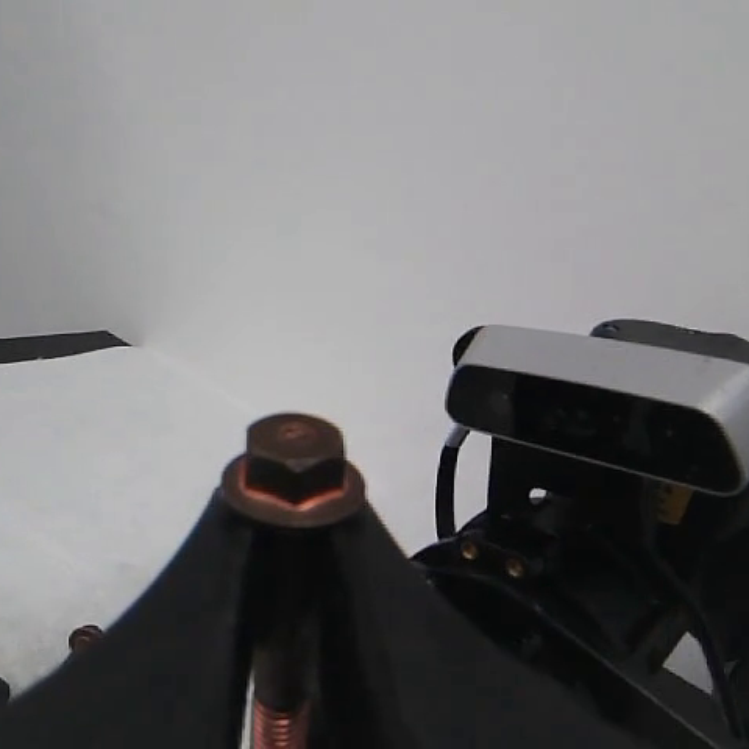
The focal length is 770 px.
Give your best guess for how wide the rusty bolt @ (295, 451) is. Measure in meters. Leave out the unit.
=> 0.014
